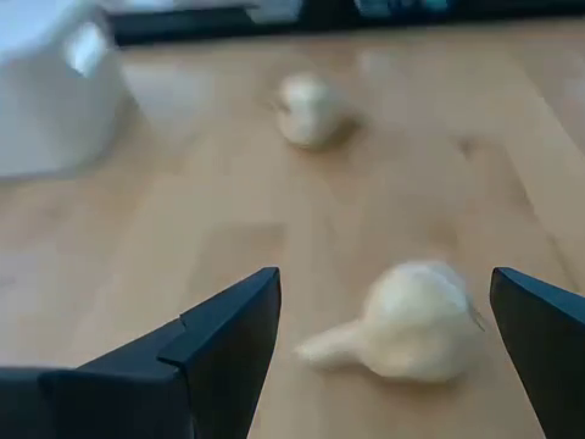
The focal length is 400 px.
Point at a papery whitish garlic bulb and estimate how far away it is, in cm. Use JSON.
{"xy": [412, 337], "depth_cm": 13.6}
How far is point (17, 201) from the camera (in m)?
0.263
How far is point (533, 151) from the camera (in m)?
0.263
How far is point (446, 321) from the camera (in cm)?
13.8
